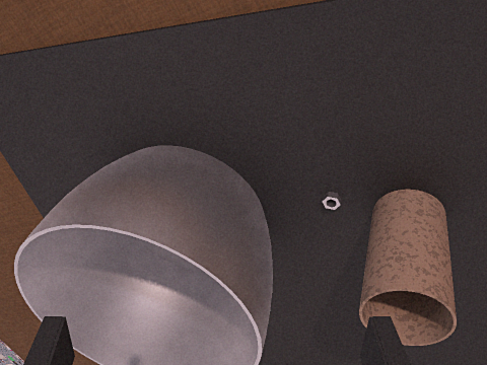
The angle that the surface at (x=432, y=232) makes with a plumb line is 2°.
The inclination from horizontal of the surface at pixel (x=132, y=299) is 78°.
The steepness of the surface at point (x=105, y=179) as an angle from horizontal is 81°.
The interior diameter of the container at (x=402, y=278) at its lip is 4.2 cm.
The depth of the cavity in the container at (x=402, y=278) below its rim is 6.7 cm.
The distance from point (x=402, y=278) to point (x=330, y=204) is 7.9 cm.
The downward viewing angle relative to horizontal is 47°.
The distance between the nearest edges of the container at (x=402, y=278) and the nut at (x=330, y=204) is 2.0 cm.
